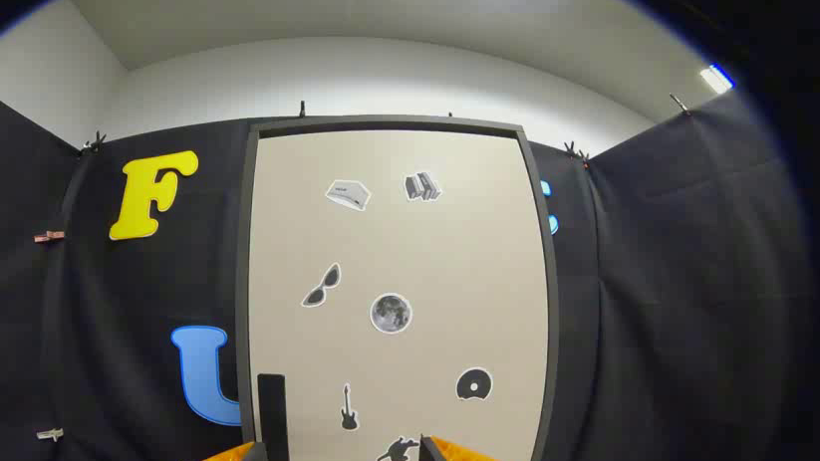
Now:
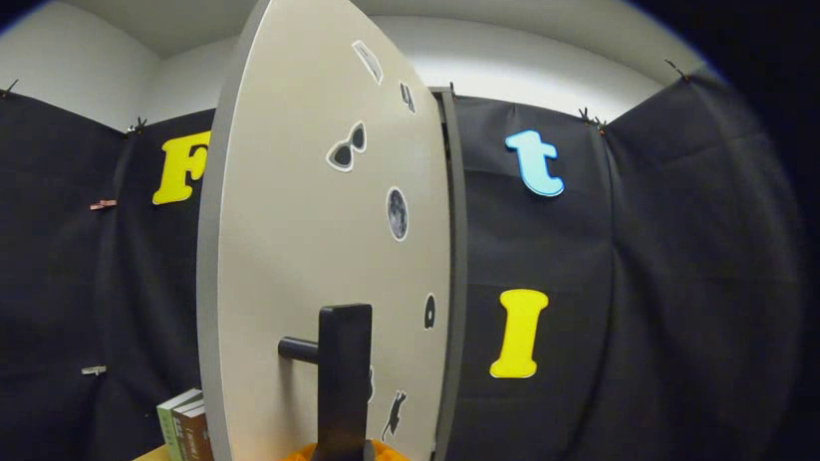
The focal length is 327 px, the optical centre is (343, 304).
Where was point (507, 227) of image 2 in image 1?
hidden
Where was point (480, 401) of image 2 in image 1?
hidden
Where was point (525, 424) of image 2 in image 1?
hidden
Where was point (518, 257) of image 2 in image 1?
hidden
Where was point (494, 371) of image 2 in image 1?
hidden
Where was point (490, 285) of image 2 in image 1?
hidden
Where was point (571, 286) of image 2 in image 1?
hidden
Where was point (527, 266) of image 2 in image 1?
hidden
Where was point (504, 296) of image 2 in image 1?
hidden
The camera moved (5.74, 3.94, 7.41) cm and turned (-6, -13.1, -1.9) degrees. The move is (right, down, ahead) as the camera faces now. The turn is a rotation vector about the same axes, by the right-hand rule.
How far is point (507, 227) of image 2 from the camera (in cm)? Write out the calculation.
Same point in image 1: hidden, so can't triangulate
Estimated depth ≈ 29.2 cm
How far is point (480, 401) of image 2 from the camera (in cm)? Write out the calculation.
Same point in image 1: hidden, so can't triangulate
Estimated depth ≈ 31.7 cm
